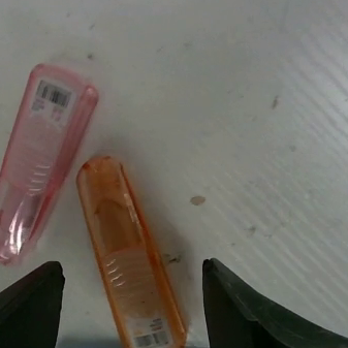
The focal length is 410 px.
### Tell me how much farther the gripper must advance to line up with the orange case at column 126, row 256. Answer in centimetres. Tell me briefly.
About 0.8 centimetres along the axis.

